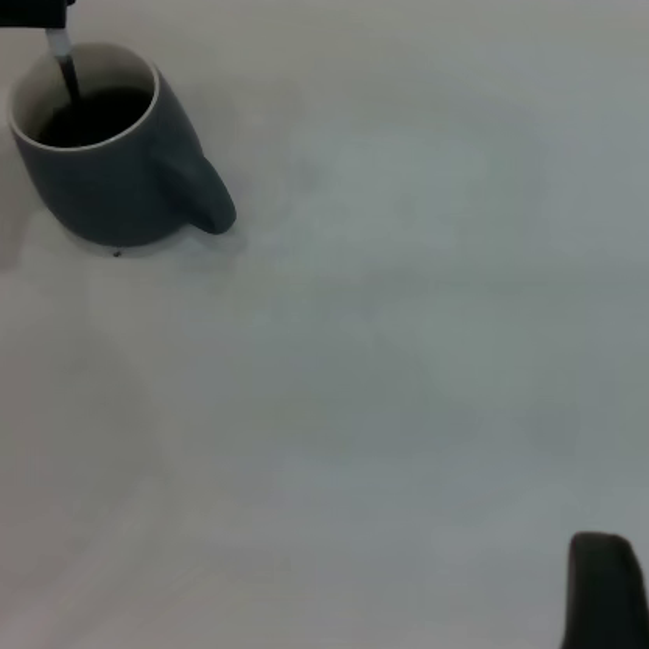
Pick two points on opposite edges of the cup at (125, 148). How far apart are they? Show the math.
True span ≈ 9.5 cm
Edge pixels: (41, 195), (186, 115)
Span in the image = √((186 − 41)² + (195 − 115)²) = 166 px
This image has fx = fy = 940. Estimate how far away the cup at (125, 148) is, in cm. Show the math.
Depth = focal length × true span / span in the image = 940 × 9.5 / 166 = 53.8 cm
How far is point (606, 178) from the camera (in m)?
0.592
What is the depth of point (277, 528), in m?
0.484
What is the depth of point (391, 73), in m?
0.636
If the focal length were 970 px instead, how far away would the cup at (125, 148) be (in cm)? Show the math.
Depth = focal length × true span / span in the image = 970 × 9.5 / 166 = 55.5 cm
